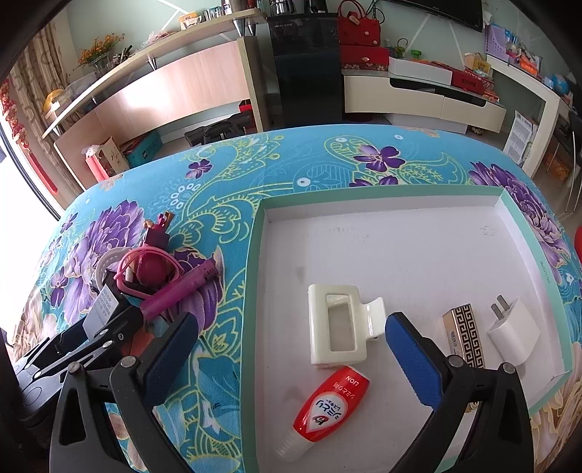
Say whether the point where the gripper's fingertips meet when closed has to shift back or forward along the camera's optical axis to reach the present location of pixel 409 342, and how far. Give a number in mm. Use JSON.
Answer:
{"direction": "back", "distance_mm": 50}

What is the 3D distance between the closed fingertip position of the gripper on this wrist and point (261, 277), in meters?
0.053

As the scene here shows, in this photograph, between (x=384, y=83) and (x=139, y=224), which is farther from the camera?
(x=384, y=83)

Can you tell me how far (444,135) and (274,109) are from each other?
120.0cm

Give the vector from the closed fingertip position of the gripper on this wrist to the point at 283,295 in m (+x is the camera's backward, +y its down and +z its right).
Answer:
(-0.044, -0.001, -0.006)

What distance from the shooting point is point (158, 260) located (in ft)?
0.596

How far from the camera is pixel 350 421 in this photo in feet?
0.366

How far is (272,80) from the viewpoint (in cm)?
108.5

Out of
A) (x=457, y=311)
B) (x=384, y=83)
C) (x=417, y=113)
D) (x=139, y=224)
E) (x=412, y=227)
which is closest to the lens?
(x=457, y=311)

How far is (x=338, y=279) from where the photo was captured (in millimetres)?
173

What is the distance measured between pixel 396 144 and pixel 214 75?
122.3cm

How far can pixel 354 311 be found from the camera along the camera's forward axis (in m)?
0.133

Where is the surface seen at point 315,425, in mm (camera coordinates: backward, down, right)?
(-99, 101, 15)

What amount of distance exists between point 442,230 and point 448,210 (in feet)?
0.106

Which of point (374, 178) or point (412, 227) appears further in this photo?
point (374, 178)

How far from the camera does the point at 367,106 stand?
0.994m

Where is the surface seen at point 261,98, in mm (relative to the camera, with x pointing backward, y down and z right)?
(-866, -716, -135)

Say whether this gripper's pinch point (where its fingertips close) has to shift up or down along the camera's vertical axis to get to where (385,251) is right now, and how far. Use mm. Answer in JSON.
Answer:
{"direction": "up", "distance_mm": 36}

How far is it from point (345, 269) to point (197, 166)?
25.6cm

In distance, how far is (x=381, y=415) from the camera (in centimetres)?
11.0

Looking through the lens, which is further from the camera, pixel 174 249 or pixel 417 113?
pixel 417 113

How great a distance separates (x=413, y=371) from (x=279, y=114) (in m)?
1.453

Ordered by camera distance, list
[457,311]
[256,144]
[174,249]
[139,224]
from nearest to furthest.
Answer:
[457,311]
[174,249]
[139,224]
[256,144]

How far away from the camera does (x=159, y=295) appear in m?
0.167

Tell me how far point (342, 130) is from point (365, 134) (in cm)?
3.6

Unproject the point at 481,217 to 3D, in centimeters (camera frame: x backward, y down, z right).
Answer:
(-18.3, -3.8, 21.8)

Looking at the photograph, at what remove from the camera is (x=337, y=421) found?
0.100 meters
